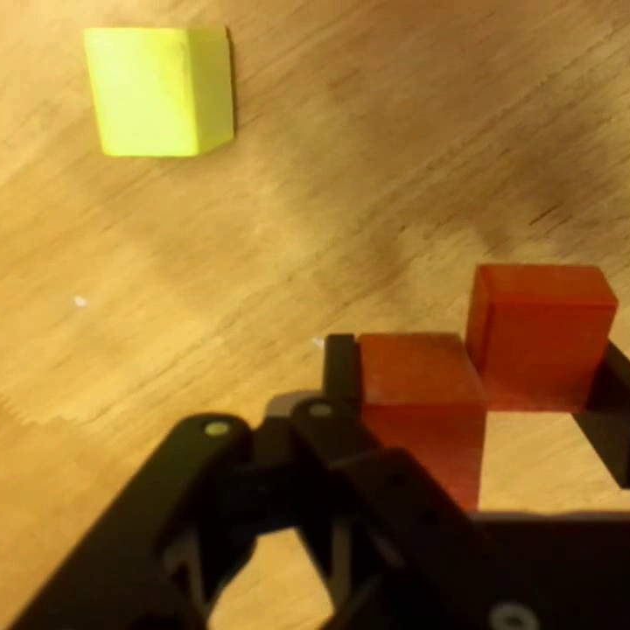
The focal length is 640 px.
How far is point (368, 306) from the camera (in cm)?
23.6
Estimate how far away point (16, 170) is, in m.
0.21
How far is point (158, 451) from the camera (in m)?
0.11
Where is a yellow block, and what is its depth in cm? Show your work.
Location: (159, 68)
Edges: (93, 92), (231, 92)
Apparent size = 231 − 93 = 138 px
True size ≈ 4.0 cm
Depth = focal length × true size / apparent size = 640 × 4.0 / 138 = 18.6 cm
